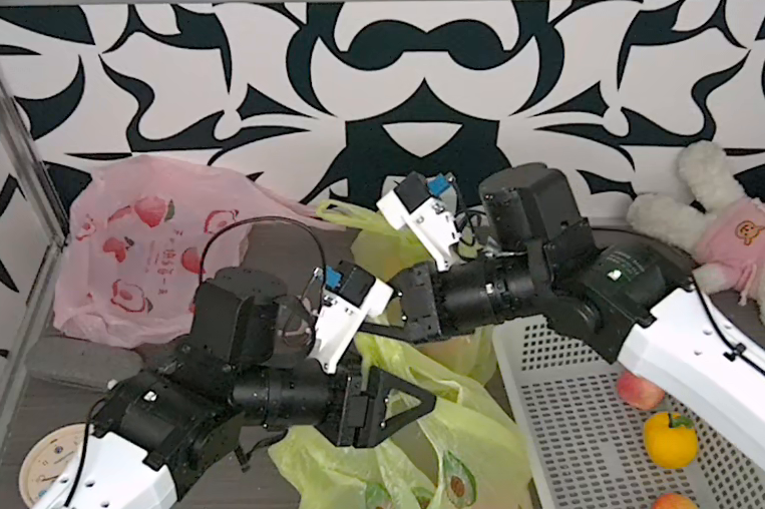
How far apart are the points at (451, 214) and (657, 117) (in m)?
0.622
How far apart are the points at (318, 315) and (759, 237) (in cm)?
76.4
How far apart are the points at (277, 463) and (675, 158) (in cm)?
80.0
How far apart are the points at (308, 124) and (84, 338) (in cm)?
44.2
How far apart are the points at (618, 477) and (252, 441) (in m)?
0.509
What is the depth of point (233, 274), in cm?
58.7
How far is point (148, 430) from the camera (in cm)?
51.6
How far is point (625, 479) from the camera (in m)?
0.946
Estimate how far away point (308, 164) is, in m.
1.178
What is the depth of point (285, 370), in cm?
61.8
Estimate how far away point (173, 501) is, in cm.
52.9
